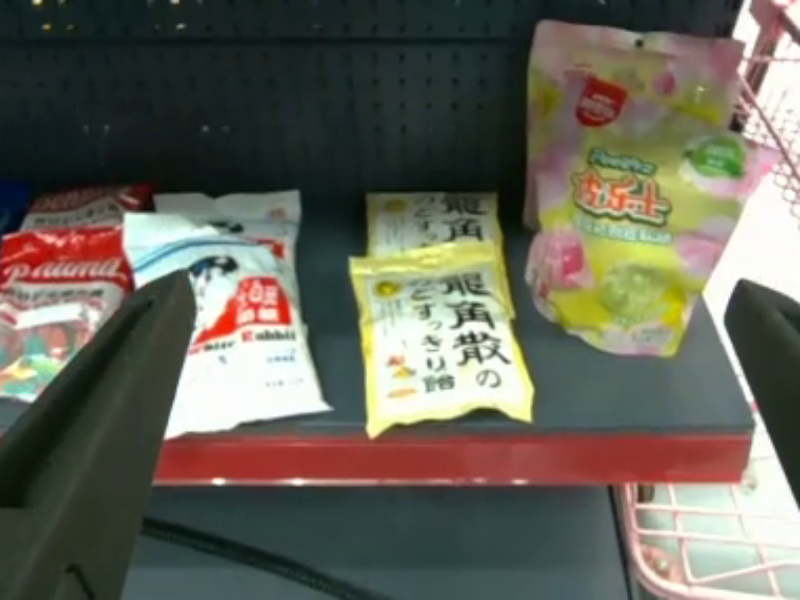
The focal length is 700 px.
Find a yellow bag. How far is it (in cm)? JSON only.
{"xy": [445, 367], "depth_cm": 53.2}
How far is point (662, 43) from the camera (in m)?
0.551
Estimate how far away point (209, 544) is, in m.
0.846
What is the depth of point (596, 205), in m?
0.513
